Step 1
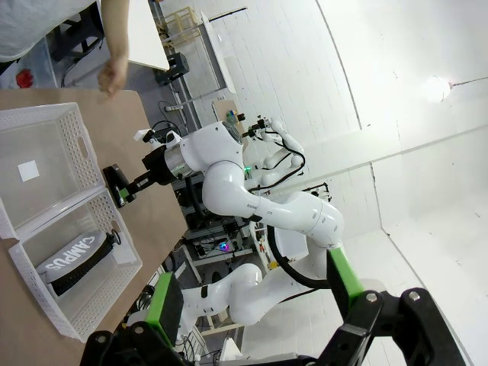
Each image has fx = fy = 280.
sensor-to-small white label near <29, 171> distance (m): 0.4
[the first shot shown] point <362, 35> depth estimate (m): 3.3
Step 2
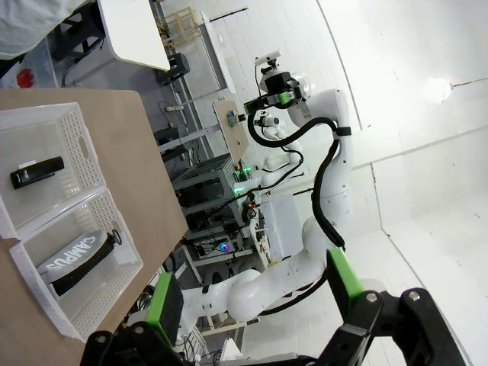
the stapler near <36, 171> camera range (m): 0.4
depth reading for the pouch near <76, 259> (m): 0.5
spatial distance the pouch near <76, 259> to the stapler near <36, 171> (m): 0.2
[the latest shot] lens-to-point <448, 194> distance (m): 3.8
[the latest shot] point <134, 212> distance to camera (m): 0.8
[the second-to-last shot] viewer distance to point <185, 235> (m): 2.9
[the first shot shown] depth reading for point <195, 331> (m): 1.2
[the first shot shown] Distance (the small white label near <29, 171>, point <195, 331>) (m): 1.0
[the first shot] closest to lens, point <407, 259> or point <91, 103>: point <91, 103>
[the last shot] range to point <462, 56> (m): 3.0
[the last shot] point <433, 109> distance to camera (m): 3.5
